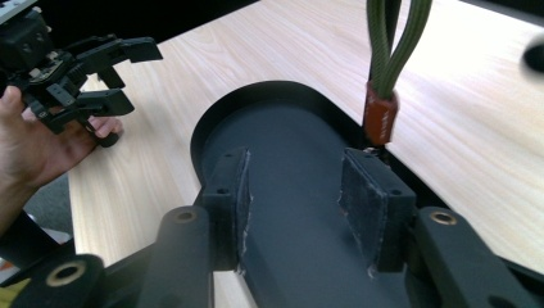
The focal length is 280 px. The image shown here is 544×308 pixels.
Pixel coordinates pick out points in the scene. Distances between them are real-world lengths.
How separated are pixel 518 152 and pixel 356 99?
16.1cm

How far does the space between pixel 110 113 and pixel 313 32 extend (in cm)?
32.0

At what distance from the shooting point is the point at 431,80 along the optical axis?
1.080 feet

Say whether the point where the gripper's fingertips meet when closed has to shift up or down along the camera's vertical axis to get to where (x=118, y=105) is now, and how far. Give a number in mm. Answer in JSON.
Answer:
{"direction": "up", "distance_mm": 47}

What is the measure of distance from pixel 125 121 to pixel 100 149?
4.8cm

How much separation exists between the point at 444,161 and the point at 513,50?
20.3 cm

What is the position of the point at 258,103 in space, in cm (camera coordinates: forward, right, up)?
(34.2, -1.6, 6.2)

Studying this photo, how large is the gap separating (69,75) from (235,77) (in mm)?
190

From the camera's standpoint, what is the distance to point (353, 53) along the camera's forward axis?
0.385 metres

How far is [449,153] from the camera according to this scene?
0.266m

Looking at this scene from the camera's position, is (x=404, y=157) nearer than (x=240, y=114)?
Yes

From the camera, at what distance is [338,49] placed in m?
0.396

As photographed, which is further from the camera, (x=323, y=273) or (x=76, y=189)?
(x=76, y=189)

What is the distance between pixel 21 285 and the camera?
0.323m

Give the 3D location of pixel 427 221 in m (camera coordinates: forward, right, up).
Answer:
(0.066, 0.037, -0.016)

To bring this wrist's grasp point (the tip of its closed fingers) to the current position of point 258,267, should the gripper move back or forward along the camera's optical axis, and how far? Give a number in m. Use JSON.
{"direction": "forward", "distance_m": 0.114}

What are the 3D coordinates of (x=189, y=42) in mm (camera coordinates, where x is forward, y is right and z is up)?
(464, -137, 185)

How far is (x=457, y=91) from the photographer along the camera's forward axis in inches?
12.28

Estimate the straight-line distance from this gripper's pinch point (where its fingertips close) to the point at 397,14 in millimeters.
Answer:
111

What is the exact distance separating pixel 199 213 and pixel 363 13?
0.476 m

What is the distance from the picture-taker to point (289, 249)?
0.758 ft

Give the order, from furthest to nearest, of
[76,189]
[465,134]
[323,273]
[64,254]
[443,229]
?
[64,254], [76,189], [465,134], [323,273], [443,229]

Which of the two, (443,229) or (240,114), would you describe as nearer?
(443,229)

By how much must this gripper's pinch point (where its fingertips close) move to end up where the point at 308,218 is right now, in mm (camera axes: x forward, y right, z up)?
(133, 24, -51)

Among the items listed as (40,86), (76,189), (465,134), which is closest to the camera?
(40,86)

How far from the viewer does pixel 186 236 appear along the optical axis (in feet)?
0.201

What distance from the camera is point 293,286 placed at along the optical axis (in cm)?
21.3
